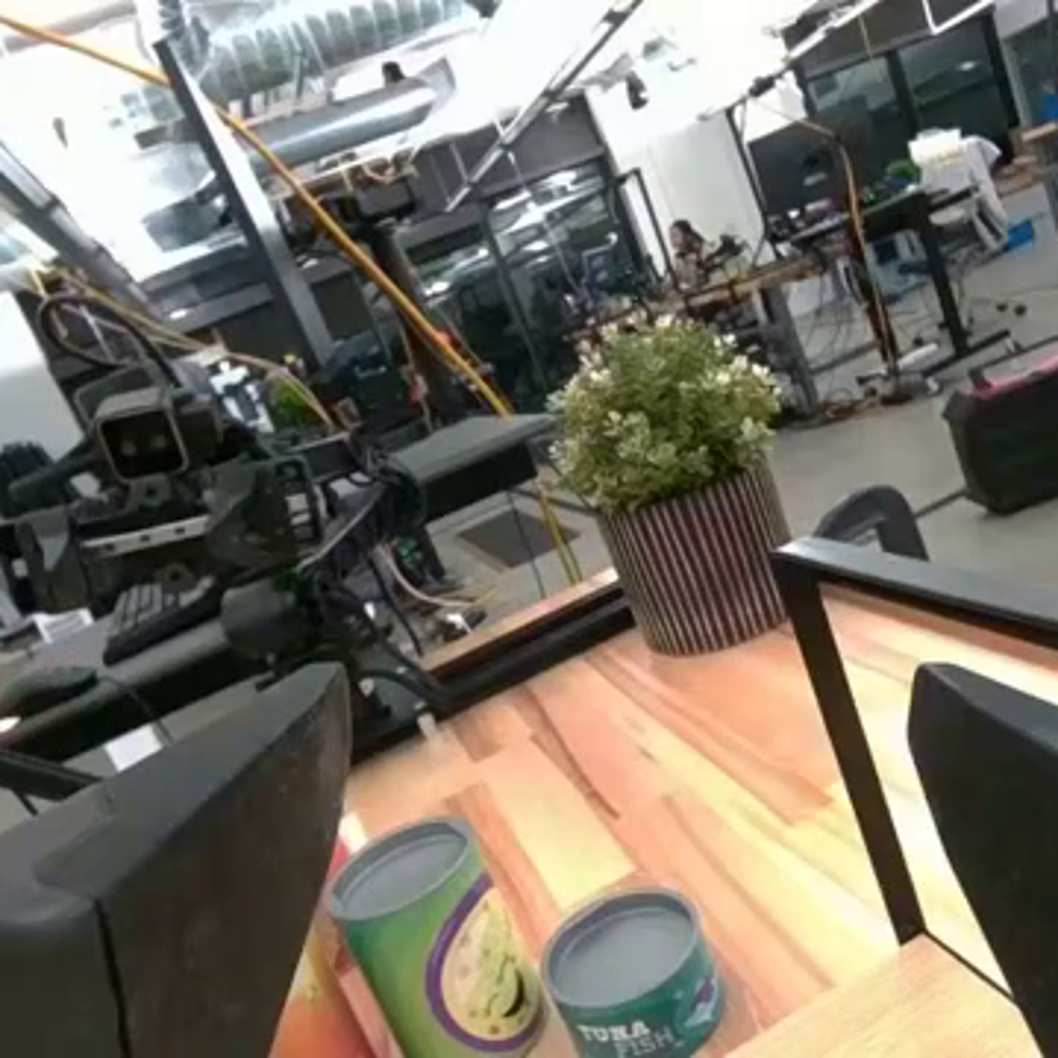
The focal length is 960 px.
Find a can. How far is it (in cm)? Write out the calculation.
Pixel: (421, 912)
Edge pixels: (372, 983), (510, 918)
Span in the image = √((510 − 372)² + (983 − 918)²) = 153 px
Real span ≈ 5.8 cm
Distance from the camera = focal length × real span ÷ span in the image = 960 × 5.8 ÷ 153 = 36.4 cm
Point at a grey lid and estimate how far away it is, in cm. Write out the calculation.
Pixel: (624, 944)
Edge pixels: (547, 984), (694, 910)
Span in the image = √((694 − 547)² + (984 − 910)²) = 165 px
Real span ≈ 6.3 cm
Distance from the camera = focal length × real span ÷ span in the image = 960 × 6.3 ÷ 165 = 36.7 cm
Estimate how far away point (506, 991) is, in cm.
37.3
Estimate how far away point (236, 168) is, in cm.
110.6
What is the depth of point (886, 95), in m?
4.600
